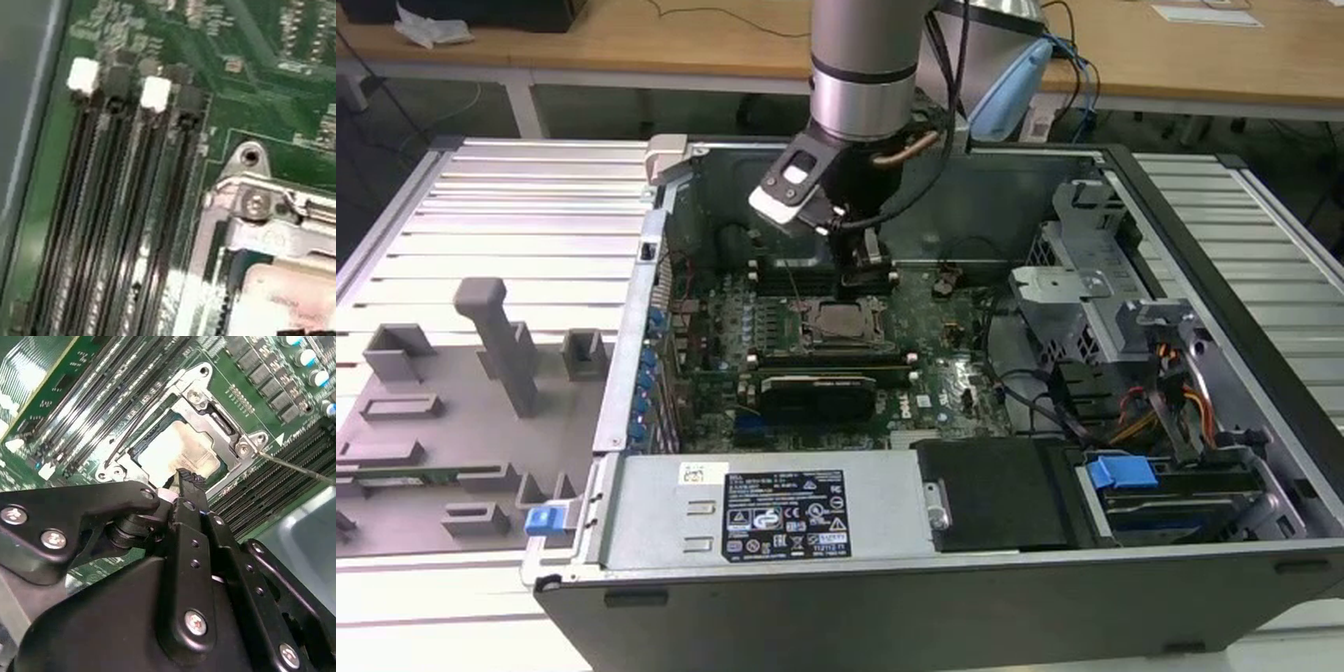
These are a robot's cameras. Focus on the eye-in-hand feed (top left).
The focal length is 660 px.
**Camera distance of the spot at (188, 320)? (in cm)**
The depth is 20.1 cm.

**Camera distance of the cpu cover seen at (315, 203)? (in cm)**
The depth is 18.8 cm.

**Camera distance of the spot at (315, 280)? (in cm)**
The depth is 18.8 cm.

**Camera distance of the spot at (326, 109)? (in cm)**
The depth is 19.0 cm.

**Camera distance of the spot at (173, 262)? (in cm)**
The depth is 20.0 cm.

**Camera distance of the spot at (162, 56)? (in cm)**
The depth is 19.6 cm.

